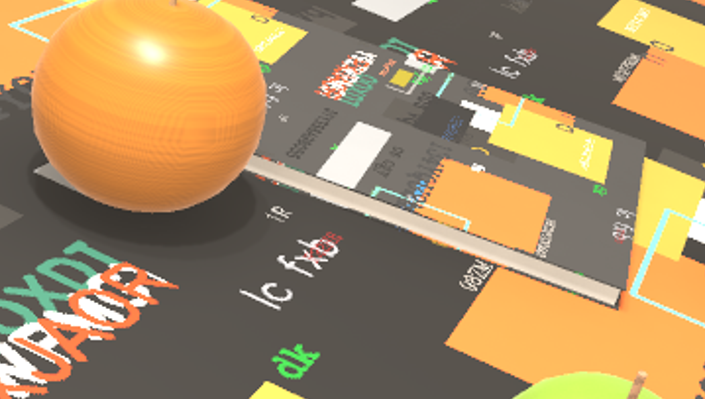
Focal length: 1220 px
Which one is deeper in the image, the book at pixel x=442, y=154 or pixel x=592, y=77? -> Pixel x=592, y=77.
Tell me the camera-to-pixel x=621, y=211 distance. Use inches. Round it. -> Approximately 22 in.
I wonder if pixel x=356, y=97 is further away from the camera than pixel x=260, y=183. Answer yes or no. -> Yes.
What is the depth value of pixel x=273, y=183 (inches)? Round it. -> Approximately 20 in.
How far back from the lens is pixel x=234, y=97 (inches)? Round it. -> Approximately 17 in.
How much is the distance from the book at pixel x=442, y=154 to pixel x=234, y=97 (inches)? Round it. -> Approximately 6 in.
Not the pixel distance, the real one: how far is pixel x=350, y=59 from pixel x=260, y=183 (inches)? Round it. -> Approximately 5 in.
